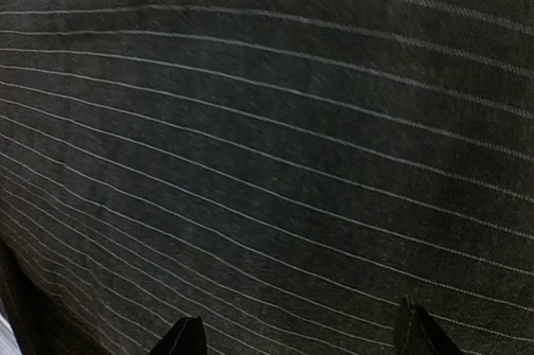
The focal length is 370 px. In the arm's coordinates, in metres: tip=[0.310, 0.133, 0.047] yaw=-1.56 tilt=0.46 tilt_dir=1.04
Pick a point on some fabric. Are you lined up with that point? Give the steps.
Fabric: pixel (269, 119)
Where the gripper would land: (329, 274)
Gap right in the image ≈ -0.022 m
Gap up in the image ≈ 0.054 m
Image right, in the arm's axes = (cos(yaw), sin(yaw)) = (cos(-1.56), sin(-1.56)) = (0.011, -1.000)
Image up, in the arm's axes = (-sin(yaw), cos(yaw)) = (1.000, 0.011)
Move = gap right × image right + gap up × image up = -0.022 × (0.011, -1.000) + 0.054 × (1.000, 0.011) = (0.054, 0.023) m
Target = tip + move = (0.310, 0.133) + (0.054, 0.023) = (0.364, 0.156) m
Length of the move = √(0.054² + 0.023²) = 0.059 m
Lined up (within 0.02 m)? 0.059 ≥ 0.02, so no
